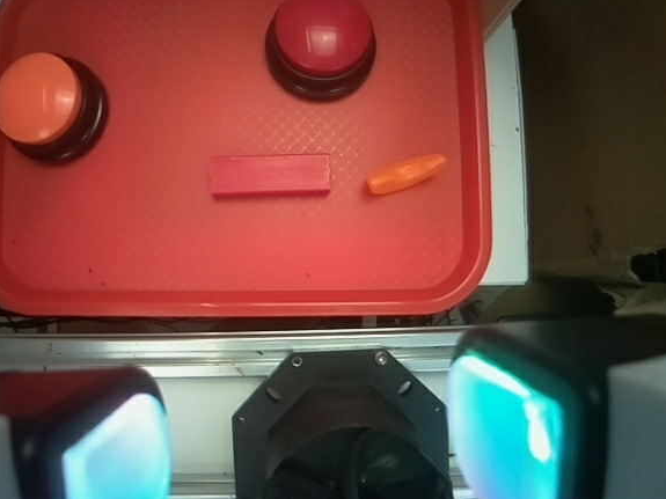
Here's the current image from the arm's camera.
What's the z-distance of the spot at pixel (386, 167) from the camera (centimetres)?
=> ~29.3 centimeters
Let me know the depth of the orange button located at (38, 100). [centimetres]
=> ~25.3 centimeters
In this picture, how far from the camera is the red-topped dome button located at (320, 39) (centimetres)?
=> ~27.1 centimeters
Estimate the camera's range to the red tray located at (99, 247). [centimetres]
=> ~28.3 centimeters
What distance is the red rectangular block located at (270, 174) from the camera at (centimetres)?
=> ~28.5 centimeters
